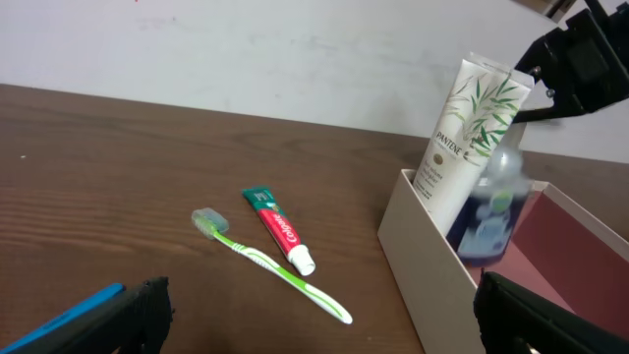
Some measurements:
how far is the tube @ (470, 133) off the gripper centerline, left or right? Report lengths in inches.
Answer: right: 4.8 in
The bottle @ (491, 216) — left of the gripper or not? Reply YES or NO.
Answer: NO
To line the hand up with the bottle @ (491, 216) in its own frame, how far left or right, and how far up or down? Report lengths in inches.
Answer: right: 6.6 in; down: 3.8 in
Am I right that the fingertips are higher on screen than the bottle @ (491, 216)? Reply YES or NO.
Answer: NO
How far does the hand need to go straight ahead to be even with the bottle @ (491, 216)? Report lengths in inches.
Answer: 7.4 in
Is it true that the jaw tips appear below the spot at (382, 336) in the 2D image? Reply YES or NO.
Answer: NO
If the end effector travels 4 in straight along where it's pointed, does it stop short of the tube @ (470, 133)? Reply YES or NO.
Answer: YES
